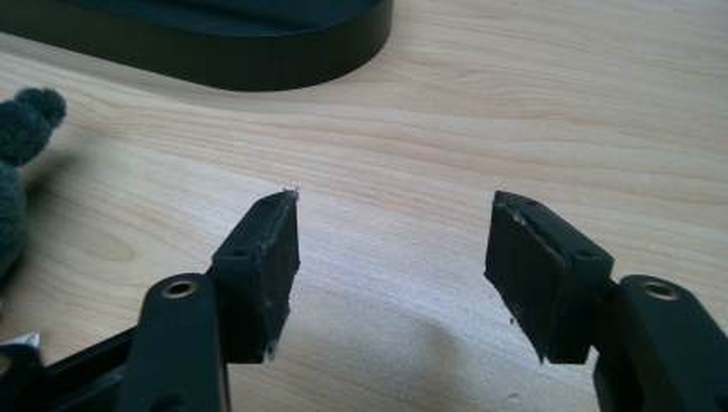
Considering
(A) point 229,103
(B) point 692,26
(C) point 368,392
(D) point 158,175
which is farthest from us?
(B) point 692,26

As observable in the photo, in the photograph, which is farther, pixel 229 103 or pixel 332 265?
pixel 229 103

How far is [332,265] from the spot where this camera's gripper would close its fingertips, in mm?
32

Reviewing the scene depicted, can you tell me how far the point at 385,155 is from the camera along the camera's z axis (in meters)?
0.166

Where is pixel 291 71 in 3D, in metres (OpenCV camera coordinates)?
(-0.035, -0.066, 0.182)

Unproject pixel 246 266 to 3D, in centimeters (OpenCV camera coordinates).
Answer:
(-2.1, 1.1, 6.9)

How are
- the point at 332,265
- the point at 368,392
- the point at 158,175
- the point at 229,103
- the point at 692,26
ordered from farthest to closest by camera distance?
the point at 692,26 > the point at 229,103 > the point at 158,175 > the point at 332,265 > the point at 368,392

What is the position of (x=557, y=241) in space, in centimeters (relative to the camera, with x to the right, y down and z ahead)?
(3.9, 0.7, 7.4)

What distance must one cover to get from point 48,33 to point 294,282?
0.653ft

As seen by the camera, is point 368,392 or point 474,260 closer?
point 368,392

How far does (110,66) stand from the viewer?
19.6cm

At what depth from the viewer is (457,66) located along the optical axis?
8.23 inches

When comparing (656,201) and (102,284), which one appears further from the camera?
(656,201)

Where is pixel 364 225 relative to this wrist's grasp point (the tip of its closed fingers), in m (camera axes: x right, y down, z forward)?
(-0.008, -0.001, 0.032)

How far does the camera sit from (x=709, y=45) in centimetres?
23.8

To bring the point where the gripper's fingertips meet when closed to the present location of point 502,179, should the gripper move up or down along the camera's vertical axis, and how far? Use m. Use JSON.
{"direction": "up", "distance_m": 0.020}

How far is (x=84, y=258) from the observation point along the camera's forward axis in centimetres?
13.1

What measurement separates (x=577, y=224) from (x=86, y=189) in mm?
198

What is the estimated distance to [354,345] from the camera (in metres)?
0.117

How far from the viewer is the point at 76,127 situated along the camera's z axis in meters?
0.169

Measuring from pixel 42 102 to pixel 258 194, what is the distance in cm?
8.7

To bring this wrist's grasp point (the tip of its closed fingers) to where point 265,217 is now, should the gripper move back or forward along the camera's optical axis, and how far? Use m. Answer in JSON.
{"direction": "back", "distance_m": 0.027}

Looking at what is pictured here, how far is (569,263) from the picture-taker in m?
0.069

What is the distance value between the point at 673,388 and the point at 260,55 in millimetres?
178

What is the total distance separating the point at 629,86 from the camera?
20.6cm

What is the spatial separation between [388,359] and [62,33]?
230mm

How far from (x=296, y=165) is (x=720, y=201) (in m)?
0.183
